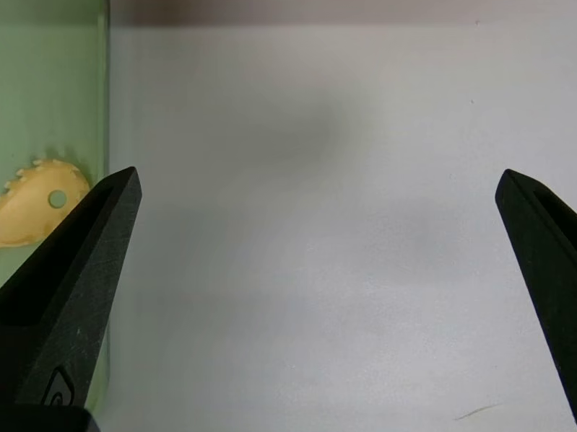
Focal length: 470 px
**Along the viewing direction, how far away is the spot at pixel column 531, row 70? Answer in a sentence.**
The camera is 9.8 inches from the spot at pixel column 531, row 70.

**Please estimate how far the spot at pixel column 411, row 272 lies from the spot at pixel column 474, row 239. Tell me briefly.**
1.5 inches

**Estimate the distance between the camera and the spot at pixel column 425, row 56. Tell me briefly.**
Roughly 9.8 inches.

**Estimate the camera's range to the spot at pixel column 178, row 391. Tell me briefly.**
Roughly 10.2 inches from the viewpoint.

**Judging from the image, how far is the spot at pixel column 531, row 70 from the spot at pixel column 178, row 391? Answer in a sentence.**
That's roughly 10.2 inches.

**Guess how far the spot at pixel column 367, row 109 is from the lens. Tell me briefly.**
Roughly 9.9 inches from the viewpoint.

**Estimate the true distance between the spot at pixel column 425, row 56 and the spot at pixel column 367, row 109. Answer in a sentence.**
It's about 1.6 inches.

